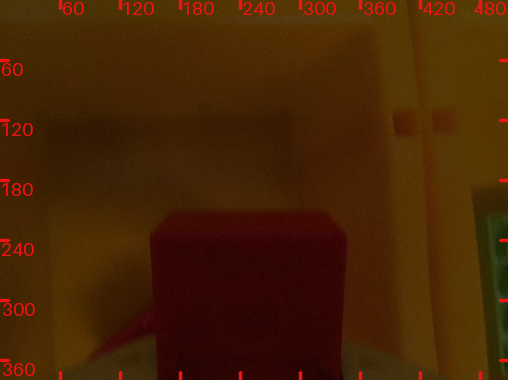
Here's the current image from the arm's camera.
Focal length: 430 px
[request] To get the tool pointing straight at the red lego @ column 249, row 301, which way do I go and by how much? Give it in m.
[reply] left 0.000; up 0.029
